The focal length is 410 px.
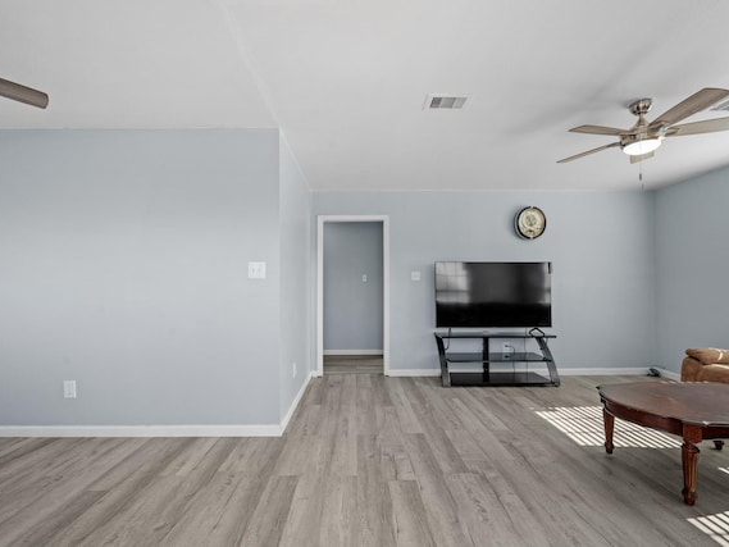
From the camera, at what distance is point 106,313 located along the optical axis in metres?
3.14

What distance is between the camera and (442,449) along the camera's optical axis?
290cm

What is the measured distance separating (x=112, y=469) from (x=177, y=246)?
1.59 meters

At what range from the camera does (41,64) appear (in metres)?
2.23

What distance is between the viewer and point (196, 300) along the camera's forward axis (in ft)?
10.4

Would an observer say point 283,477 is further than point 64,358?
No

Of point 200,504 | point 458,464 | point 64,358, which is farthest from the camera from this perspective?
point 64,358

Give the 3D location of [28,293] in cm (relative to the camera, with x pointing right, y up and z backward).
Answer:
(-261, -16, -312)

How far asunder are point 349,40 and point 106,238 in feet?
7.95

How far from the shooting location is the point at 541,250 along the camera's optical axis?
540 centimetres

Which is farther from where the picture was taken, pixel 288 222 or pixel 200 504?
pixel 288 222

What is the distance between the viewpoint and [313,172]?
4.48 metres

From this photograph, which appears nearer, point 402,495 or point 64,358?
point 402,495

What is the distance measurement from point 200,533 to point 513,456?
1977mm

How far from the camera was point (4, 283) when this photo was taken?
3122mm

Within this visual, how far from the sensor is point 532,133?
3.35m

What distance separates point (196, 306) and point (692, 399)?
3461mm

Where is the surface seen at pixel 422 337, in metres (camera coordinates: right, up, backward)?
(0.75, -0.84, -5.33)

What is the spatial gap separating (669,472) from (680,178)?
3802 mm

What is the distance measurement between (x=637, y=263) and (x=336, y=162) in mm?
4274

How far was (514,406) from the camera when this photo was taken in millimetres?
3945

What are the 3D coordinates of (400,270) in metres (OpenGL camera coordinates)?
(0.47, 0.03, -5.35)

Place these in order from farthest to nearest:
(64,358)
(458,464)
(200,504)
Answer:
(64,358), (458,464), (200,504)
